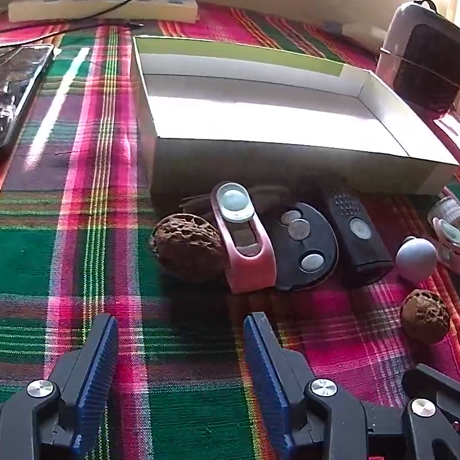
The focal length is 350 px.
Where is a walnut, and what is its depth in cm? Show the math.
Pixel: (187, 249)
Edge pixels: (170, 215), (207, 280)
Span in pixels = √((207 − 170)² + (280 − 215)²) = 75 px
Actual span ≈ 3.1 cm
Distance from the camera = focal length × actual span ÷ span in pixels = 350 × 3.1 ÷ 75 = 14.5 cm
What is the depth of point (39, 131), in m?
0.21
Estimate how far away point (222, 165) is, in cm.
16.8
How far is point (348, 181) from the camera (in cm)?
19.6
